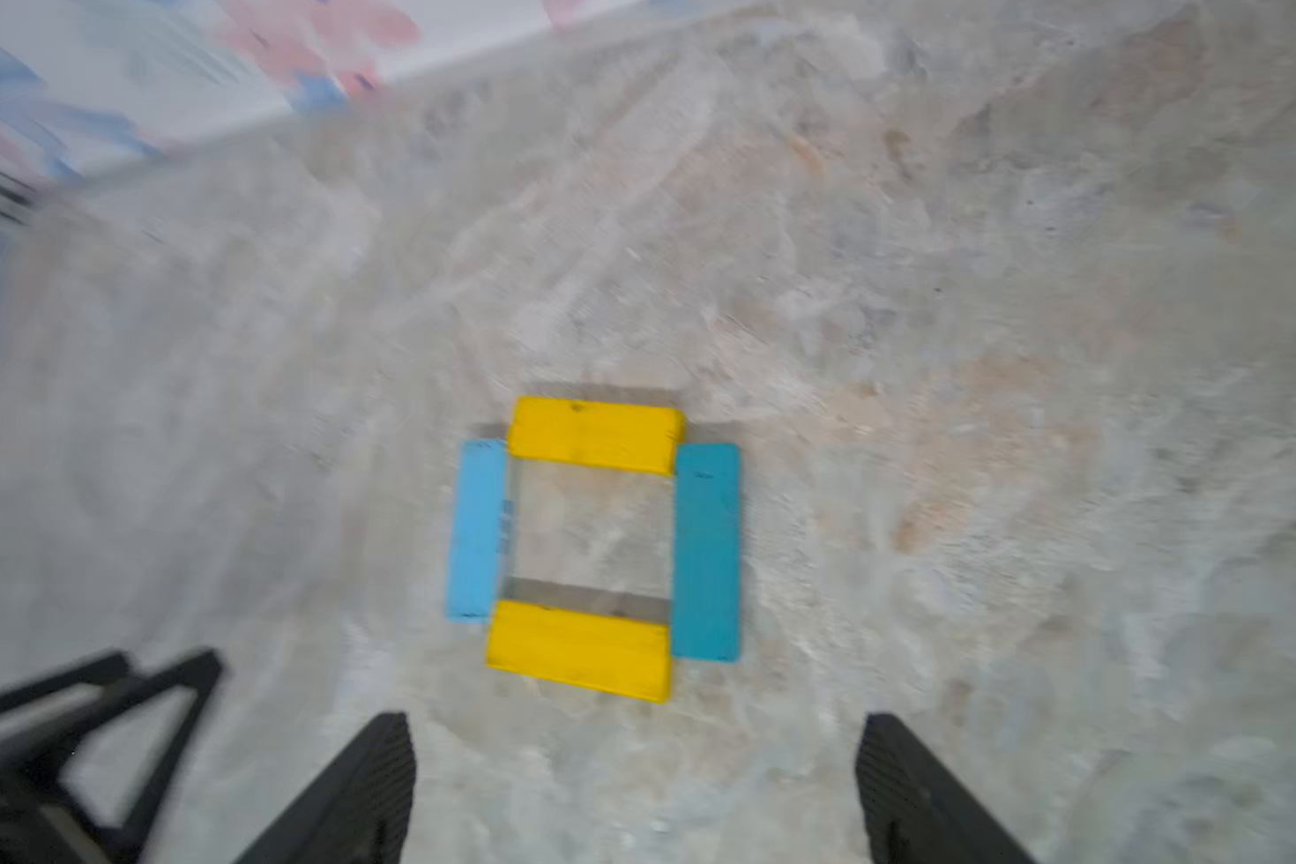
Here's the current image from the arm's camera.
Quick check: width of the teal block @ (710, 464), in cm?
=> 2.9
